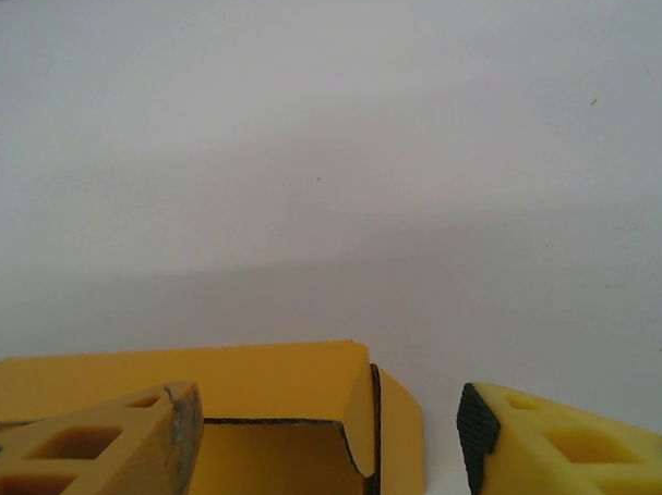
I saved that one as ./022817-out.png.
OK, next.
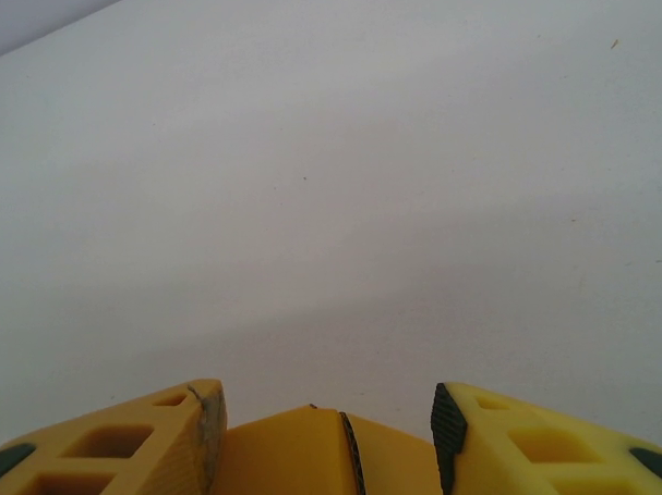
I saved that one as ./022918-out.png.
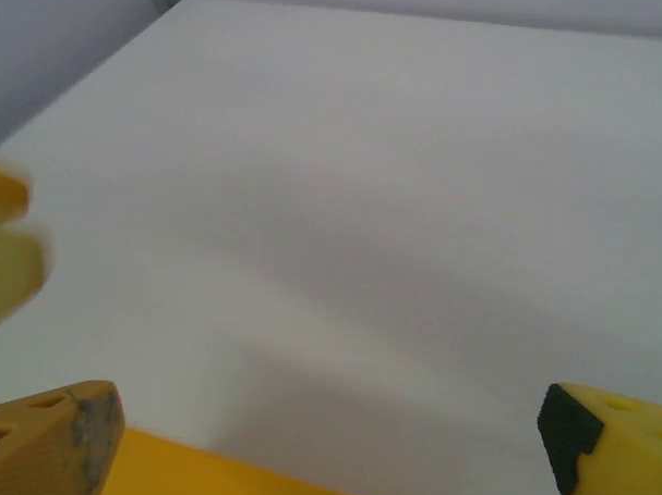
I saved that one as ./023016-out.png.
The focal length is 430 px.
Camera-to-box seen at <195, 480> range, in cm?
Roughly 25.8 cm
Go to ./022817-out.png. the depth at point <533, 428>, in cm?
Roughly 7.0 cm
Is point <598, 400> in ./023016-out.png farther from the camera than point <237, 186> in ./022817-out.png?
No
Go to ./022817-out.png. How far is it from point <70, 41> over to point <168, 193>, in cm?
Roughly 28.4 cm
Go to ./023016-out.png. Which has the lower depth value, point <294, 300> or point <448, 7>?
Point <294, 300>
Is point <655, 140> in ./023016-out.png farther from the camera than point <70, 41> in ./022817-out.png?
No
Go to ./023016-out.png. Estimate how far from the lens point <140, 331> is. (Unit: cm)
Roughly 33.1 cm
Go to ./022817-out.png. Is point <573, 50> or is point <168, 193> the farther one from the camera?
Point <168, 193>
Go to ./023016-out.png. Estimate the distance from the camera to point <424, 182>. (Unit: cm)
Roughly 35.4 cm
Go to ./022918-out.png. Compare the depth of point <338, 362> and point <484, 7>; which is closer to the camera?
Point <338, 362>
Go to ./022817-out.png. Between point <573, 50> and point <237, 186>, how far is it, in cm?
Roughly 24.4 cm
